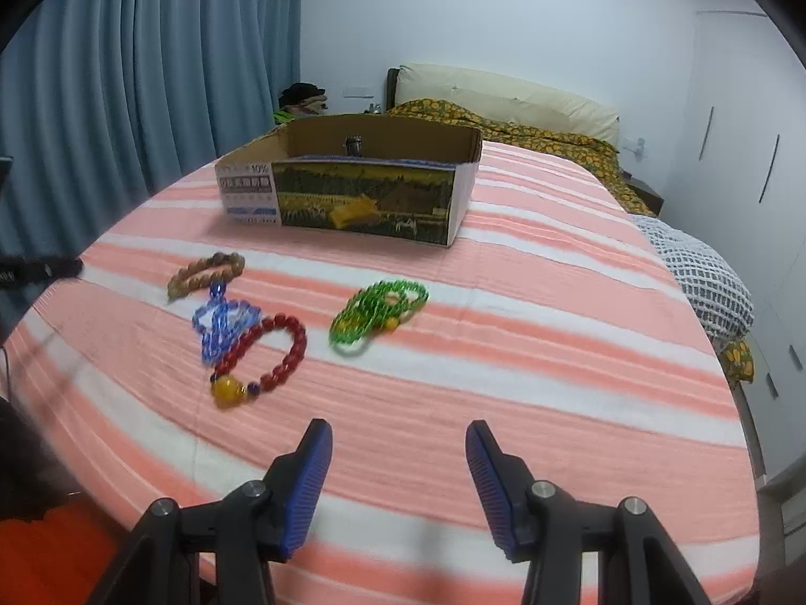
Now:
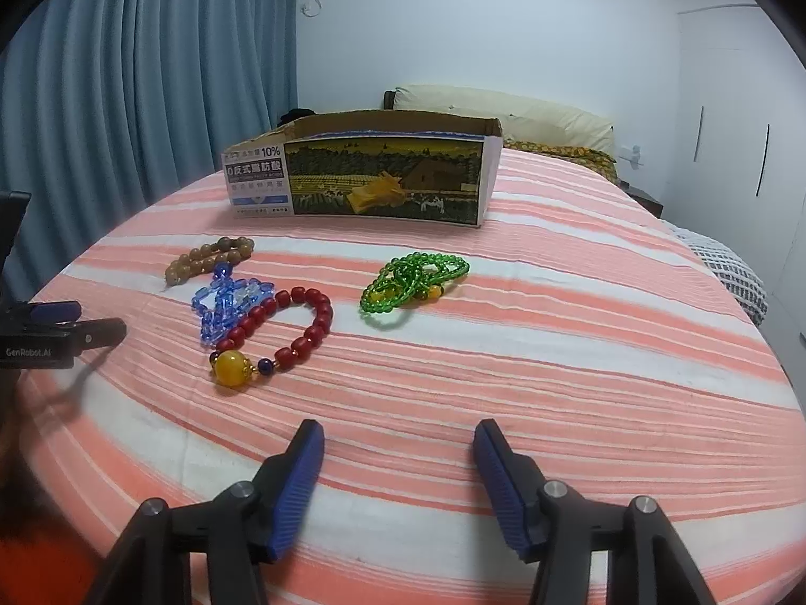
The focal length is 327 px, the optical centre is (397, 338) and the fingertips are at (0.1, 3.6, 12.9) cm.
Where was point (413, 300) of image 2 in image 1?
[373, 330]
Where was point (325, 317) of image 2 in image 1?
[300, 345]
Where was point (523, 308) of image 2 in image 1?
[467, 339]
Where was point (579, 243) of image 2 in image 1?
[544, 264]
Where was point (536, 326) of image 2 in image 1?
[474, 358]
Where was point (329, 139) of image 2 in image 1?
[312, 161]
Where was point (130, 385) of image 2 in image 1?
[146, 397]
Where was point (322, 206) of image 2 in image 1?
[306, 220]
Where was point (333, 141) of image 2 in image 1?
[316, 164]
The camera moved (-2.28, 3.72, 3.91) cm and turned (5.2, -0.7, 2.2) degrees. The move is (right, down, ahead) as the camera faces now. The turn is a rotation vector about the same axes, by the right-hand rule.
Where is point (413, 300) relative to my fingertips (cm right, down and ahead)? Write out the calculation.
Match in image 1: (373, 330)
Lens distortion: small
Without the rotation = (373, 330) rotated by (-5.2, 0.7, -2.2) degrees = (377, 361)
Parallax in y = 361 - 300 = 61 px
Pixels from centre = 361 - 338 = 23 px
Depth = (focal length * move down - pixels from centre * move ahead) / parallax = (327 * 3.72 - 23 * 3.91) / 61 = (1216.44 - 89.93) / 61 = 1126.51 / 61 = 18.5 cm
Right of the camera = (x - centre x) * depth / focal length = (413 - 397) * 18.5 / 327 = 0.9 cm
Down from the camera = (y - centre y) * depth / focal length = (300 - 338) * 18.5 / 327 = -2.1 cm
From the fingertips = (right, down, depth) - fingertips = (0.9, -2.1, 18.5) - (0.1, 3.6, 12.9) = (0.8, -5.7, 5.6) cm
Would closing now pinch that exact spot? no
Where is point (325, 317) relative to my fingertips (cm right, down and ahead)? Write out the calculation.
Match in image 1: (300, 345)
Lens distortion: small
Without the rotation = (300, 345) rotated by (-5.2, 0.7, -2.2) degrees = (305, 378)
Parallax in y = 378 - 317 = 61 px
Pixels from centre = 378 - 338 = 40 px
Depth = (focal length * move down - pixels from centre * move ahead) / parallax = (327 * 3.72 - 40 * 3.91) / 61 = (1216.44 - 156.4) / 61 = 1060.04 / 61 = 17.4 cm
Right of the camera = (x - centre x) * depth / focal length = (325 - 397) * 17.4 / 327 = -3.8 cm
Down from the camera = (y - centre y) * depth / focal length = (317 - 338) * 17.4 / 327 = -1.1 cm
From the fingertips = (right, down, depth) - fingertips = (-3.8, -1.1, 17.4) - (0.1, 3.6, 12.9) = (-3.9, -4.7, 4.5) cm
Would closing now pinch that exact spot? no
